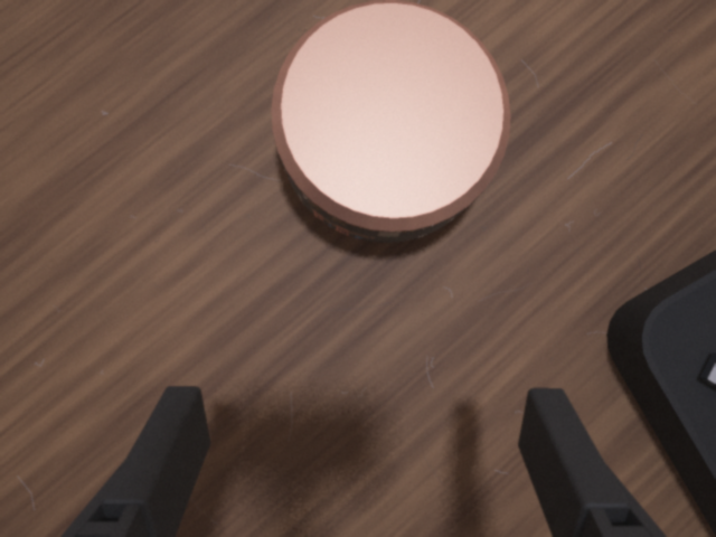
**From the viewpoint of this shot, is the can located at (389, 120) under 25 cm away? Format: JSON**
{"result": true}

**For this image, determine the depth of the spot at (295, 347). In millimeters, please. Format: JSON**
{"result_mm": 191}

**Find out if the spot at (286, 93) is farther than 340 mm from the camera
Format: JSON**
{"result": false}

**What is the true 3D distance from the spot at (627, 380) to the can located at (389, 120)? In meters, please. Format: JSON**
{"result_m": 0.14}

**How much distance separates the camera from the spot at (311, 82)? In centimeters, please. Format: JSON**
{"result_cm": 17}

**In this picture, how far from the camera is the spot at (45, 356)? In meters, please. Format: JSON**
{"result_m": 0.19}

